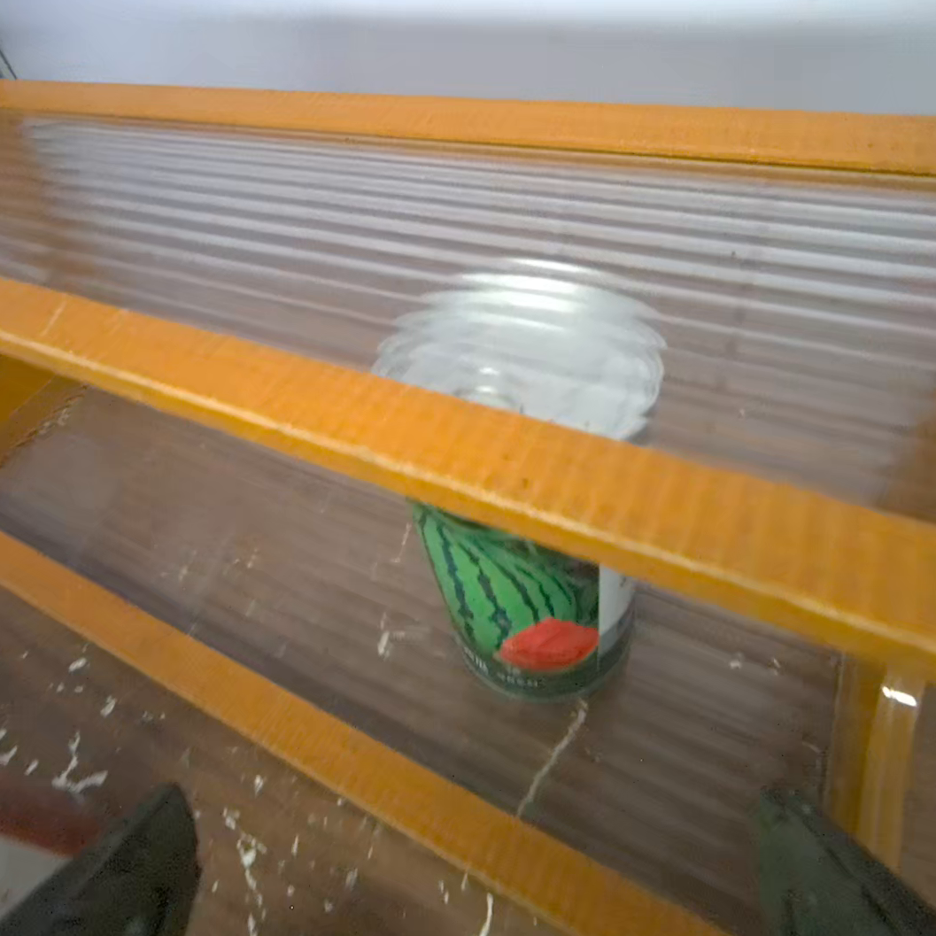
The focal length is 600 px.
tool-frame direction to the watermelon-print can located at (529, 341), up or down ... Up.
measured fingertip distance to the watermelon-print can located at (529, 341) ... 9.3 centimetres.
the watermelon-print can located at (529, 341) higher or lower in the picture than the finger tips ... Higher.
